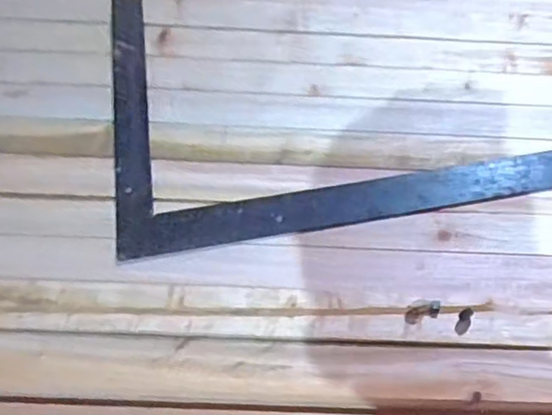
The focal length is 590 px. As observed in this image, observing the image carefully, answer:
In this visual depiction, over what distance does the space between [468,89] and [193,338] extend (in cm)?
43.9

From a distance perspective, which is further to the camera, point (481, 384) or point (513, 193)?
point (513, 193)

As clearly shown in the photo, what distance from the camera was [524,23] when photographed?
75.5 cm

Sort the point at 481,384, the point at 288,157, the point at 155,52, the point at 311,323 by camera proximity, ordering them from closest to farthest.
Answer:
the point at 481,384 < the point at 311,323 < the point at 288,157 < the point at 155,52

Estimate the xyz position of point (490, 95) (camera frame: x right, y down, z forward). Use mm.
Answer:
(263, -139, 714)

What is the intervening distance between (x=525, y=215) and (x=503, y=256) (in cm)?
5.9

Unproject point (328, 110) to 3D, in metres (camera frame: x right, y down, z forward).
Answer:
(0.065, -0.113, 0.719)

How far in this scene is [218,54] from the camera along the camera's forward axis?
0.795m

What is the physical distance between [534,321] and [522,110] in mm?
279

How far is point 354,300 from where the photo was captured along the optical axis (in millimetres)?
580

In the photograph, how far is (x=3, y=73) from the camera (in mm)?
815

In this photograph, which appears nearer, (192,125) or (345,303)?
(345,303)

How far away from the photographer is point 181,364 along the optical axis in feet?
1.898

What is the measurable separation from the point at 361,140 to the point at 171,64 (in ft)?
0.855

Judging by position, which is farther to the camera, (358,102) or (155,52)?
(155,52)

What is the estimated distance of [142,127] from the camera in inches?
28.91

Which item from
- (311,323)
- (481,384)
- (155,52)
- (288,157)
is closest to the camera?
(481,384)

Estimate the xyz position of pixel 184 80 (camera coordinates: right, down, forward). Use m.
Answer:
(-0.104, -0.150, 0.774)

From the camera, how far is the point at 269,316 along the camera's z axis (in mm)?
581

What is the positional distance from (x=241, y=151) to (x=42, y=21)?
331 mm

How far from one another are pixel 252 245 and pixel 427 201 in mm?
193

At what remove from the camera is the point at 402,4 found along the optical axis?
2.610 feet

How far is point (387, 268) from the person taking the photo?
0.598 meters
